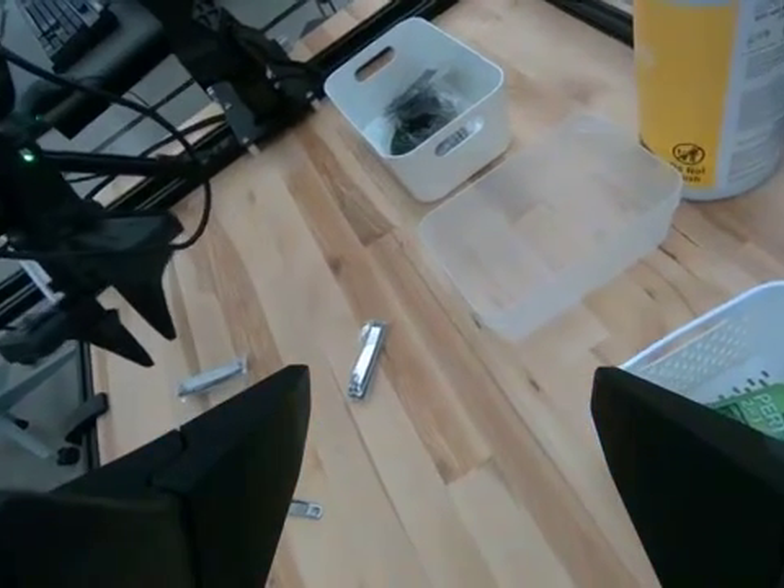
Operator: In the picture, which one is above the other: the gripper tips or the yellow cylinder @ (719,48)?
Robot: the yellow cylinder @ (719,48)
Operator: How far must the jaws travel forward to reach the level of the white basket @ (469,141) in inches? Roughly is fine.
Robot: ~18 inches
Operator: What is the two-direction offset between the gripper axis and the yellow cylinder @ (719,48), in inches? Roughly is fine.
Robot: 7 inches to the right, then 3 inches up
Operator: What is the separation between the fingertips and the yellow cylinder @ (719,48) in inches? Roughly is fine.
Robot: ~13 inches
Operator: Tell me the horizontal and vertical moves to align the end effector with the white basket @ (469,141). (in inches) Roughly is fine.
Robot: 2 inches to the right, 1 inch up
